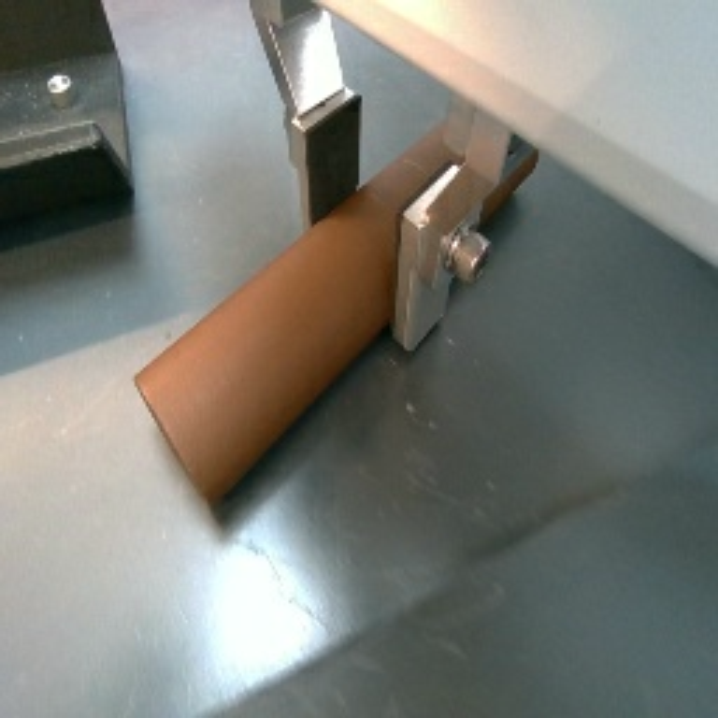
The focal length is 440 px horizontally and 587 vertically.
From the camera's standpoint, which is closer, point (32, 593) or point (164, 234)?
point (32, 593)

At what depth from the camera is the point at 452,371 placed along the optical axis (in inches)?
5.52

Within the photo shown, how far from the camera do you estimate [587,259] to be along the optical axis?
16.3 centimetres

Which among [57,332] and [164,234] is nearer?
[57,332]

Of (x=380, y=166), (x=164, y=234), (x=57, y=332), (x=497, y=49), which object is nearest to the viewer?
(x=497, y=49)

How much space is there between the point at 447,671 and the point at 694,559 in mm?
56

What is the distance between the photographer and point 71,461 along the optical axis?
0.124 meters

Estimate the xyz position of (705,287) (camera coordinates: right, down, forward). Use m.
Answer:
(0.129, -0.019, 0.158)

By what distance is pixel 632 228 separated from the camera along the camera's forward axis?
0.171 m

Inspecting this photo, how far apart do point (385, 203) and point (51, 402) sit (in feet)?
0.372

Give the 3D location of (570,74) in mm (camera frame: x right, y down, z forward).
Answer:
(32, -31, 63)

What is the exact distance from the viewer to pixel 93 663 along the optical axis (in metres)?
0.102

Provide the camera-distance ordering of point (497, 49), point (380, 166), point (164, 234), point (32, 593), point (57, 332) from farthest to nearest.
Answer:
point (380, 166)
point (164, 234)
point (57, 332)
point (32, 593)
point (497, 49)

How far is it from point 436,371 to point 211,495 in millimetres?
73

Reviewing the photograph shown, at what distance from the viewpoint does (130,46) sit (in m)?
0.222

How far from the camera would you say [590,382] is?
0.458 ft

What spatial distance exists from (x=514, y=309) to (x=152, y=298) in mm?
125

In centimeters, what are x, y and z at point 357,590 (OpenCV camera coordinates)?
(0.2, 4.4, 11.1)

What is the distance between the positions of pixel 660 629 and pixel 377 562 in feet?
0.199

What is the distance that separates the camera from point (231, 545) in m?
0.115

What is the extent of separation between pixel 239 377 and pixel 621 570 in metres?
0.095

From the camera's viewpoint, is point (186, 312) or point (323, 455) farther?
point (186, 312)

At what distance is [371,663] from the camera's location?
0.292 feet
